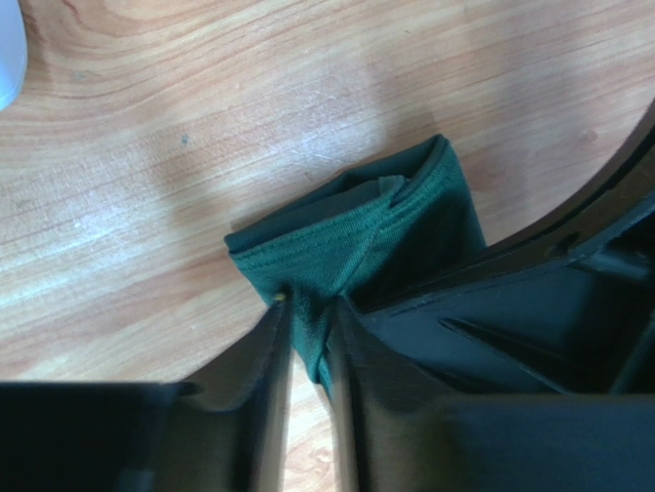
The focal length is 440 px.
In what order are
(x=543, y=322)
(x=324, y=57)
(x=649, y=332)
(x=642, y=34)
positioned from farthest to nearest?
(x=642, y=34) → (x=324, y=57) → (x=543, y=322) → (x=649, y=332)

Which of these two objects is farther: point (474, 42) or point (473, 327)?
point (474, 42)

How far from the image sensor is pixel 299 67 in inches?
5.83

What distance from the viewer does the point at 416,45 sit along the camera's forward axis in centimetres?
15.8

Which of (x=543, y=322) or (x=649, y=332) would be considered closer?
(x=649, y=332)

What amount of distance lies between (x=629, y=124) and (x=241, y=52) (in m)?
0.168

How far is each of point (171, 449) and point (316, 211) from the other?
116 mm

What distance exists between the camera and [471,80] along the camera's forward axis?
0.549ft

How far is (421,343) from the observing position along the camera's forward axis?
0.473ft

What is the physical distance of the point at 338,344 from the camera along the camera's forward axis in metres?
0.107

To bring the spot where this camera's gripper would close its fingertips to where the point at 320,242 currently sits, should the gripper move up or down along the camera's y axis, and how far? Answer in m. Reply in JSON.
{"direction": "up", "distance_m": 0.021}

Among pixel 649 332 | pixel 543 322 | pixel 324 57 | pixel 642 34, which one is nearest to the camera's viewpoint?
pixel 649 332

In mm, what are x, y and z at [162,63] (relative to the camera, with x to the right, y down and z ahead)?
(-51, -57, 136)

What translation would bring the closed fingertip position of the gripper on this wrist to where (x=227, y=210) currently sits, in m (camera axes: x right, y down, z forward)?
(-0.030, -0.032, 0.005)

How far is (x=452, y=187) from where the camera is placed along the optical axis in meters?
0.148

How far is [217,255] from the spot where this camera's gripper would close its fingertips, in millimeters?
39

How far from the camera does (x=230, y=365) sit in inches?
3.38

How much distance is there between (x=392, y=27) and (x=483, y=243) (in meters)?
0.082

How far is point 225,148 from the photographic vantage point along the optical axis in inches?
5.83

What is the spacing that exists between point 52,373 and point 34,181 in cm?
6.7

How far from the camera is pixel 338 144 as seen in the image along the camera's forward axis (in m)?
0.159

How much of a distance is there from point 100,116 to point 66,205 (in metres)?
0.031

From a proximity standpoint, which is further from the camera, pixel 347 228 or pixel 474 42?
pixel 474 42

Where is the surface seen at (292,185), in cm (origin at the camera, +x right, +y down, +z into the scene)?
(-1.3, -2.2, 15.8)

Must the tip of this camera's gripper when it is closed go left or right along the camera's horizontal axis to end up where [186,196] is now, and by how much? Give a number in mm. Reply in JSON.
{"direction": "left", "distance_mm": 42}

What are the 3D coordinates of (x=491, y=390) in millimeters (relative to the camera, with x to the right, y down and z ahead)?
(52, 45, 139)
